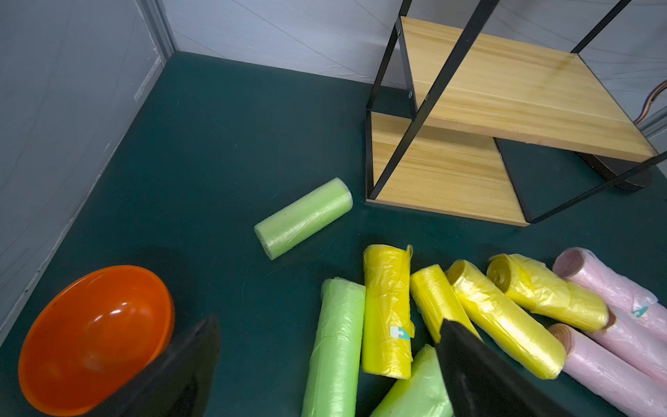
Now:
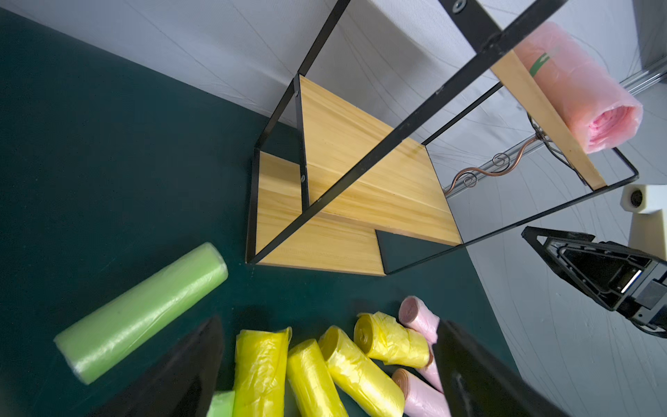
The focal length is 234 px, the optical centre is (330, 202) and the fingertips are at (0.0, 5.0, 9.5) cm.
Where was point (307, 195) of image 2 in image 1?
[415, 105]
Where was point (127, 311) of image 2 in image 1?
[289, 215]
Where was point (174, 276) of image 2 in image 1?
[316, 197]
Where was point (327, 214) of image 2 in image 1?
[434, 121]
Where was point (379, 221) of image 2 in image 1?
[502, 126]
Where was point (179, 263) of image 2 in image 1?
[318, 189]
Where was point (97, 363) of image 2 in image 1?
[278, 245]
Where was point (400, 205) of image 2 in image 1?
[537, 113]
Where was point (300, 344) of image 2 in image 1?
[424, 267]
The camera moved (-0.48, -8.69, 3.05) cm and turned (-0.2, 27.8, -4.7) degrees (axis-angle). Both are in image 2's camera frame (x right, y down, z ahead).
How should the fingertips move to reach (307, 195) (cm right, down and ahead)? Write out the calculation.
In image 1: (415, 105)
Lens distortion: small, but non-square pixels can throw off triangulation
Estimated depth ≈ 22.6 cm
Right of the camera = (x − centre x) × depth ÷ focal length = (307 − 330) × 22.6 ÷ 234 = -2.2 cm
Down from the camera = (y − centre y) × depth ÷ focal length = (195 − 202) × 22.6 ÷ 234 = -0.7 cm
Offset = (right, down, depth) − fingertips = (-2.2, -0.7, 22.6) − (0.0, 5.0, 9.5) = (-2.2, -5.7, 13.1) cm
Would the fingertips close on that exact spot? no
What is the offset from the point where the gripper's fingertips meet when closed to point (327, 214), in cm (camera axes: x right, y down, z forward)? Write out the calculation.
In image 1: (434, 121)
Lens distortion: small, but non-square pixels can throw off triangulation
Estimated depth ≈ 23.2 cm
Right of the camera = (x − centre x) × depth ÷ focal length = (327 − 330) × 23.2 ÷ 234 = -0.3 cm
Down from the camera = (y − centre y) × depth ÷ focal length = (214 − 202) × 23.2 ÷ 234 = 1.2 cm
Offset = (right, down, depth) − fingertips = (-0.3, 1.2, 23.2) − (0.0, 5.0, 9.5) = (-0.3, -3.8, 13.7) cm
Would the fingertips close on that exact spot? no
